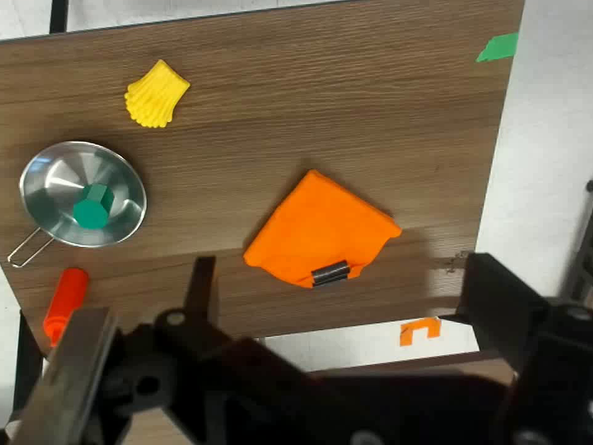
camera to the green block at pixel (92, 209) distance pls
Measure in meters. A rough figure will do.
0.49 meters
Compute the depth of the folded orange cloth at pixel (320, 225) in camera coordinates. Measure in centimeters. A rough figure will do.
58 centimeters
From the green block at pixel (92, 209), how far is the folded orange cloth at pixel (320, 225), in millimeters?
274 millimeters
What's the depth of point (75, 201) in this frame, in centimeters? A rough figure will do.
52 centimeters
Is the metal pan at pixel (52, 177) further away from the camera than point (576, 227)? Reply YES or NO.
NO
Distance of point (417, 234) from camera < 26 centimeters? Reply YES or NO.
NO
